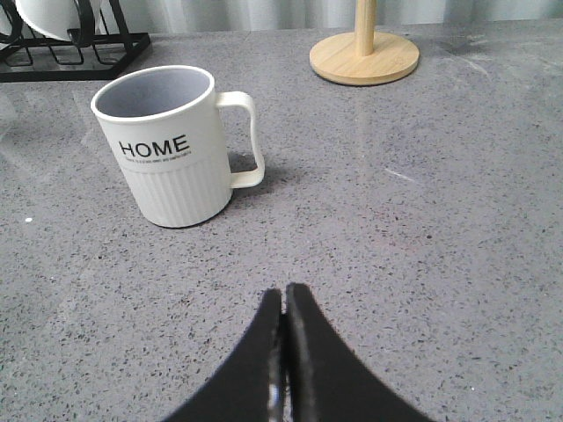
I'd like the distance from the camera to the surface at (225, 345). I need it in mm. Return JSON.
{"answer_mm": 249}
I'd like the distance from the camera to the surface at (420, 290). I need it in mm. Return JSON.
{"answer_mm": 266}
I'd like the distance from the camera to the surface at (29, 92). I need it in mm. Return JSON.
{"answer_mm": 555}
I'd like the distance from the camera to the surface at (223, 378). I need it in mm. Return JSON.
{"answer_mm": 73}
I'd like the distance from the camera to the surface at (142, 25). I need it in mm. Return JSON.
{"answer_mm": 711}
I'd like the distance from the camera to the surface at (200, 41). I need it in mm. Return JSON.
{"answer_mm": 639}
